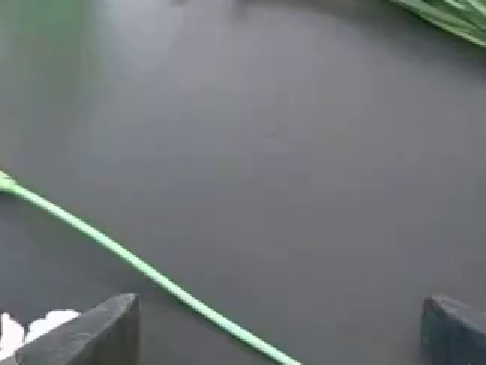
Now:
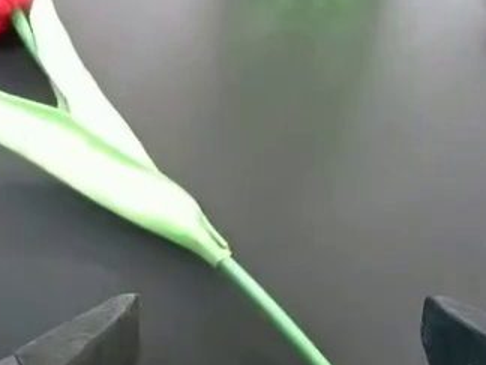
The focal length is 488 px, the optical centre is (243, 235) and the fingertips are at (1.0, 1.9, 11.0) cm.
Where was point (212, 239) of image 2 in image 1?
[0, 176]
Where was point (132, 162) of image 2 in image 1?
out of view
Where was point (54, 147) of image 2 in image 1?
out of view
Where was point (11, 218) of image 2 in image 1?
out of view
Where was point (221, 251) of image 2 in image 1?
[7, 181]
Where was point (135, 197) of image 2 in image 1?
out of view
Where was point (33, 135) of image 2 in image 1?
out of view
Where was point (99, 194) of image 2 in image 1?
out of view
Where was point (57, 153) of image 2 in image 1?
out of view
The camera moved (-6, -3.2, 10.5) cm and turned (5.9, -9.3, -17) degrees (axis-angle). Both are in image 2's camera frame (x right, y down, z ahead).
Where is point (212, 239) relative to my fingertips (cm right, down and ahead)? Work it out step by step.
In image 1: (0, 176)
Lens distortion: small
Corrected for the turn = (0, 176) rotated by (-5.9, 9.3, 17) degrees = (112, 176)
Disparity in x = 112 - 212 = -100 px
Pixels from centre = 112 - 243 = -131 px
Depth = (focal length · move right - pixels from centre · move ahead) / disparity = (488 · (-6) - (-131) · 10.5) / (-100) = (-2928 - (-1375.5)) / (-100) = -1552.5 / (-100) = 15.5 cm
Right of the camera = (x - centre x) · depth / focal length = (212 - 243) · 15.5 / 488 = -1.0 cm
Down from the camera = (y - centre y) · depth / focal length = (239 - 235) · 15.5 / 488 = 0.1 cm
From the fingertips = (right, down, depth) - fingertips = (-1.0, 0.1, 15.5) - (1.0, 1.9, 11.0) = (-2.0, -1.8, 4.5) cm
If I closed now, would that point be between the fingertips? no
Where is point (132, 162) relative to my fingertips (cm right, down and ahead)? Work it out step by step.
In image 1: out of view, so can't triangulate
Estimated depth ≈ 14.6 cm
Right of the camera = (x - centre x) · depth / focal length = (132 - 243) · 14.6 / 488 = -3.3 cm
Down from the camera = (y - centre y) · depth / focal length = (162 - 235) · 14.6 / 488 = -2.2 cm
From the fingertips = (right, down, depth) - fingertips = (-3.3, -2.2, 14.6) - (1.0, 1.9, 11.0) = (-4.3, -4.1, 3.6) cm
If I closed now, would that point be between the fingertips? no
